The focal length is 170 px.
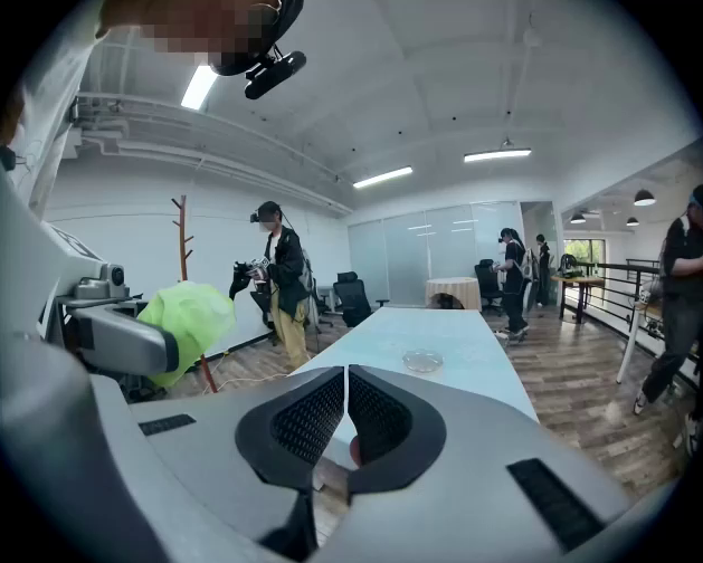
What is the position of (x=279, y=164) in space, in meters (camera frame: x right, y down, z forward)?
(-1.373, -2.245, 2.725)

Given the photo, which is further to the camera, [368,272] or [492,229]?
[368,272]

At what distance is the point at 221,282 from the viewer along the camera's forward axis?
2159 mm

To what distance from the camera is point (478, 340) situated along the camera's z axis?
65.7 centimetres

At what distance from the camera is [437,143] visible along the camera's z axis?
2.598m

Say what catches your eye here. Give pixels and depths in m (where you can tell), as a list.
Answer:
- light blue table (465, 380): 0.432 m
- clear glass dish (421, 361)

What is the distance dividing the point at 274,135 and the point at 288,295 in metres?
2.939

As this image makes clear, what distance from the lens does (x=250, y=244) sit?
2.540m

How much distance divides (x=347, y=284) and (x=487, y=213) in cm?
325.2

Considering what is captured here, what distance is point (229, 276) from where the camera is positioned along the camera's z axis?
225.6 cm

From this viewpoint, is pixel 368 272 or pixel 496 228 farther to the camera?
pixel 368 272

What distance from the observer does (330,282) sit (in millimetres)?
3974

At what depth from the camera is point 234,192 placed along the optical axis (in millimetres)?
2275

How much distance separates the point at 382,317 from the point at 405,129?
3273mm

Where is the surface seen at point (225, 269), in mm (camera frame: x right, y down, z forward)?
(-1908, -178, 2206)

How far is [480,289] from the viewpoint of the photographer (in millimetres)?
2899

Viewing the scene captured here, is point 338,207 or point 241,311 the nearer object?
point 241,311

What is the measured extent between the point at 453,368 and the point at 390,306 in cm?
362.3
